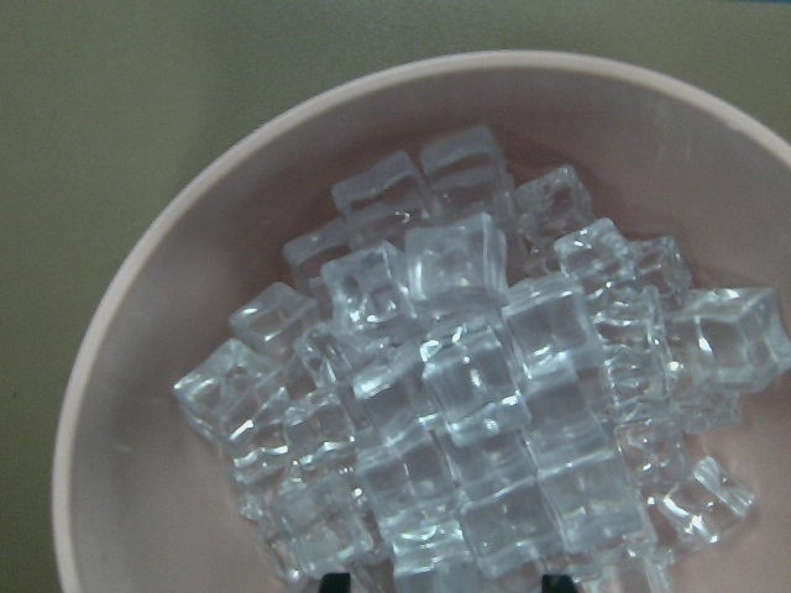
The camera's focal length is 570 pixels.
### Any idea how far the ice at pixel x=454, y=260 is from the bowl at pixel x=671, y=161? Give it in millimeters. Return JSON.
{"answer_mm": 59}

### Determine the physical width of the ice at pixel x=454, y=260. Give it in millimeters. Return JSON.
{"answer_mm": 27}

